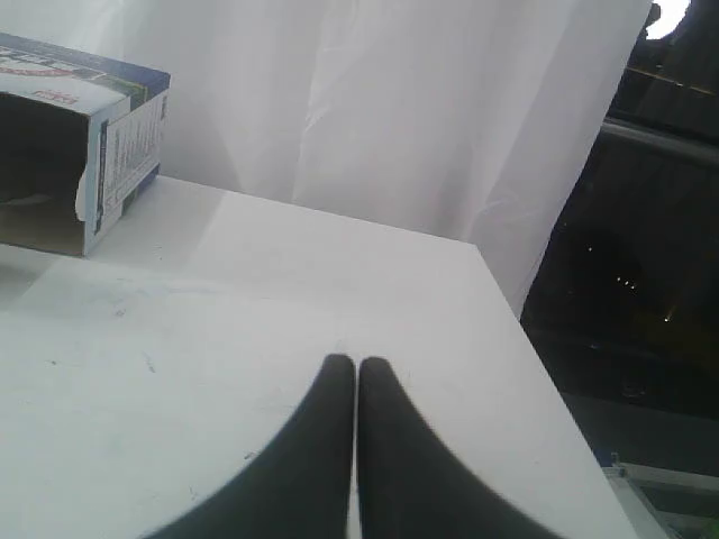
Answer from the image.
By how much should the gripper move forward to bring its tips level with the box at pixel (73, 139)? Give it in m.

0.367 meters

left or right to line up w/ the box at pixel (73, 139)?

Left

